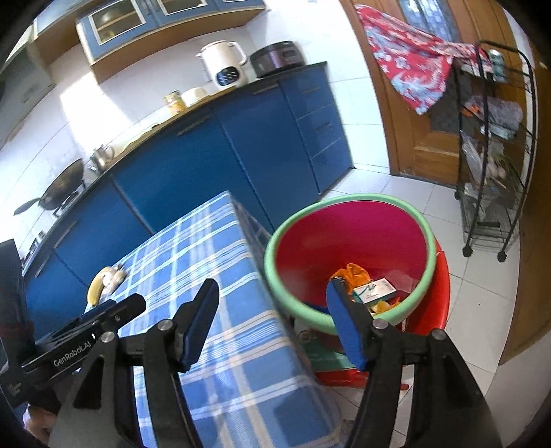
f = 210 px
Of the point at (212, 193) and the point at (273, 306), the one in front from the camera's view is the point at (273, 306).
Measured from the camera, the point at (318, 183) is 1235mm away.
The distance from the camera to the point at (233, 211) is 445mm.
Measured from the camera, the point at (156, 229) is 738mm away.
